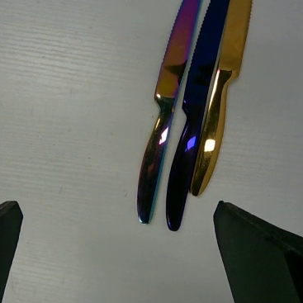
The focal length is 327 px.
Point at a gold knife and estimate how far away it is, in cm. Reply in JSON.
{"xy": [227, 83], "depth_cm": 26.1}
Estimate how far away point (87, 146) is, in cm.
27.3
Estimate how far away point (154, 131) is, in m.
0.268
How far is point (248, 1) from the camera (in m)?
0.259
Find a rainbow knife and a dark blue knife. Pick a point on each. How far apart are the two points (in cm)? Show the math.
Rainbow knife: at (171, 107), depth ~ 26.6 cm
Dark blue knife: at (200, 115), depth ~ 26.3 cm
Difference in the image plane ~ 2.3 cm
Depth difference = 26.6 - 26.3 = 0.3 cm
Total distance = sqrt(difference in the image plane**2 + depth difference**2) = sqrt(2.3**2 + 0.3**2) = 2.3 cm
